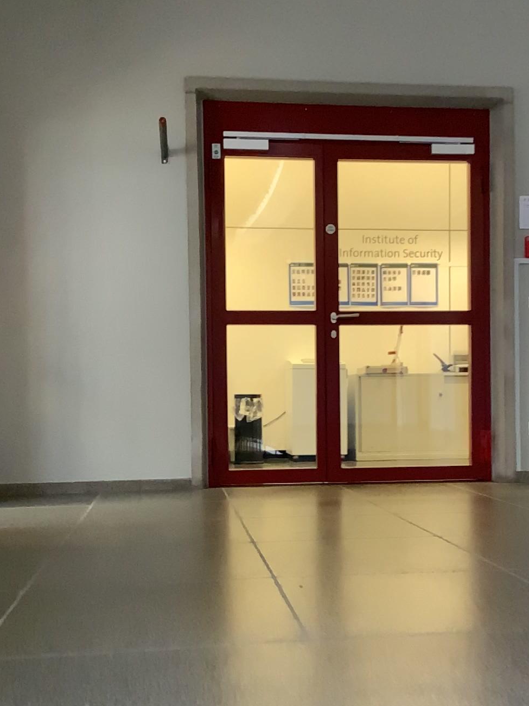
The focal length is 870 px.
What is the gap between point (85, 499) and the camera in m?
4.48

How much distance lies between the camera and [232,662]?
5.64ft

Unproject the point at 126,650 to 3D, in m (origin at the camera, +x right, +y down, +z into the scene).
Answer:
(-0.29, 0.63, 1.81)

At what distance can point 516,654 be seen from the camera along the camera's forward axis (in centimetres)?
172

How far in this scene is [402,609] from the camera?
2107mm

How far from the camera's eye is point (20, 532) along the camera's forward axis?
351cm

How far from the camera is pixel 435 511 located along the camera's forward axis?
3932mm

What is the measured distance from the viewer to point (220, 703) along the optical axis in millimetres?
1512

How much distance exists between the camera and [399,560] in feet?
9.01

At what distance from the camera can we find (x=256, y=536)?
3.23 metres
